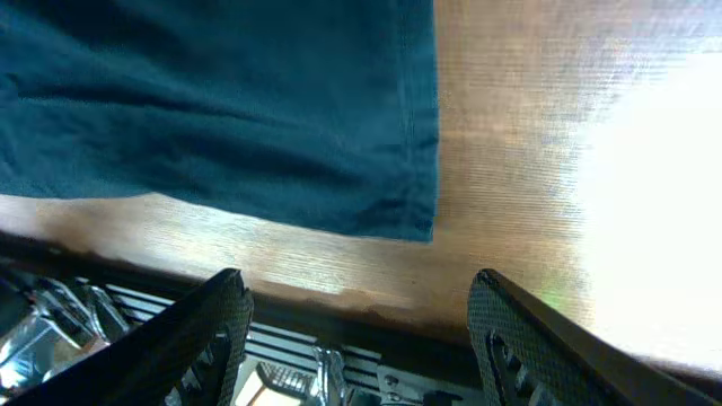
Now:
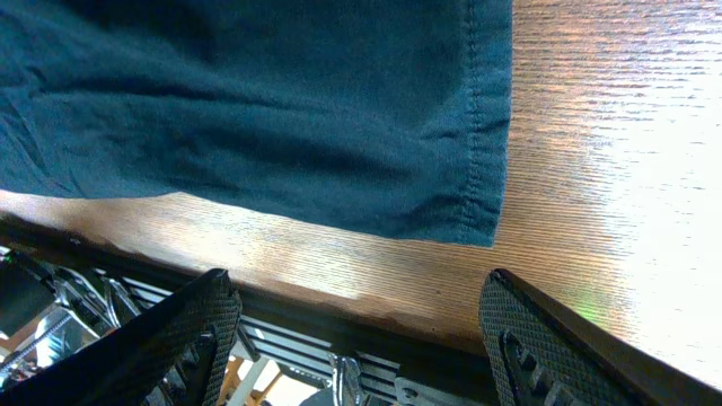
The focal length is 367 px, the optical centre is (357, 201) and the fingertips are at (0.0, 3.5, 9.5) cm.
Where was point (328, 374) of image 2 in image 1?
[313, 370]
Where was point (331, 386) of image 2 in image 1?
[316, 381]
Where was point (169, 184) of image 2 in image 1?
[145, 186]
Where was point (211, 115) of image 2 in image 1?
[186, 124]
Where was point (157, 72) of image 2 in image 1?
[135, 84]
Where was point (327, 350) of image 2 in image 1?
[312, 344]
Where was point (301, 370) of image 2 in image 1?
[286, 368]
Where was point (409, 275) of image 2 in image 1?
[388, 267]
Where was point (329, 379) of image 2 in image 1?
[314, 375]
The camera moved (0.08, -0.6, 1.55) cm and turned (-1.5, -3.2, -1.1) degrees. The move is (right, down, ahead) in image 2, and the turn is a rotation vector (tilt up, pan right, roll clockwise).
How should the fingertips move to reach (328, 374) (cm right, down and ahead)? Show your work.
In image 1: (313, 370)
Lens distortion: small
With the camera's turn undone = (313, 370) rotated by (1.5, 3.2, 1.1) degrees = (331, 357)
Parallax in y = 357 - 374 = -17 px
Pixels from centre = 357 - 201 = 156 px
Depth = (focal length * move down - pixels from centre * move ahead) / parallax = (367 * (-0.6) - 156 * 1.55) / (-17) = (-220.2 - 241.8) / (-17) = -462 / (-17) = 27.2 cm
Right of the camera = (x - centre x) * depth / focal length = (328 - 357) * 27.2 / 367 = -2.1 cm
Down from the camera = (y - centre y) * depth / focal length = (374 - 201) * 27.2 / 367 = 12.8 cm
From the fingertips = (right, down, depth) - fingertips = (-2.1, 12.8, 27.2) - (0.0, 3.5, 9.5) = (-2.1, 9.3, 17.7) cm
If I closed now, would that point be between the fingertips? no
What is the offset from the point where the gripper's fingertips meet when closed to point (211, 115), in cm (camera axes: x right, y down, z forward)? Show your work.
In image 1: (186, 124)
Lens distortion: small
With the camera's turn undone = (186, 124) rotated by (1.5, 3.2, 1.1) degrees = (211, 113)
Parallax in y = 113 - 115 = -2 px, too small to triangulate
Estimated depth ~ 17.4 cm
Right of the camera = (x - centre x) * depth / focal length = (211 - 357) * 17.4 / 367 = -6.9 cm
Down from the camera = (y - centre y) * depth / focal length = (115 - 201) * 17.4 / 367 = -4.1 cm
From the fingertips = (right, down, depth) - fingertips = (-6.9, -4.1, 17.4) - (0.0, 3.5, 9.5) = (-6.9, -7.6, 7.9) cm
If I closed now, would that point be between the fingertips? no
